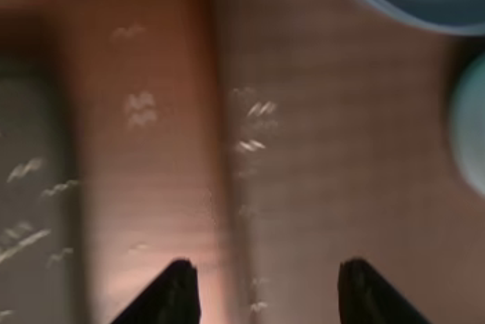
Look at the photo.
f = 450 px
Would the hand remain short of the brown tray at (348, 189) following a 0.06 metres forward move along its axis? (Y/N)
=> Y
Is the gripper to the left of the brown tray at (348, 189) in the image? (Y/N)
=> Y
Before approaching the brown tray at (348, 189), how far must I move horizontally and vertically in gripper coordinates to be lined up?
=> right 0.049 metres and down 0.075 metres
